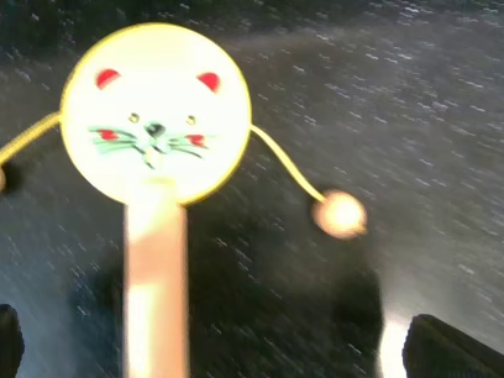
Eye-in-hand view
how far away is the wooden handle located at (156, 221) from the camera in this shot
[1] 5.5 centimeters [2] 1.4 centimeters [3] 10.8 centimeters [4] 2.8 centimeters
[3] 10.8 centimeters

The wooden handle, left or right of the fingertips, and how much?
1.8 centimeters to the left

